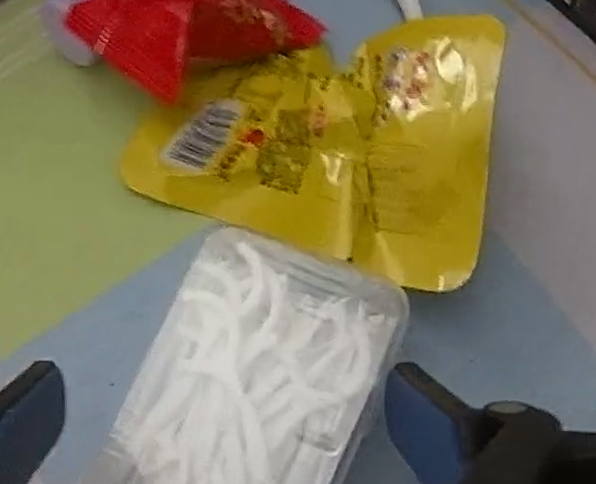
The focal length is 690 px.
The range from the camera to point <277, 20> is 21.3 cm.
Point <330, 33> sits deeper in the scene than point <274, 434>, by 9.9 cm.
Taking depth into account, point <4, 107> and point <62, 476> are 13.1 cm apart.
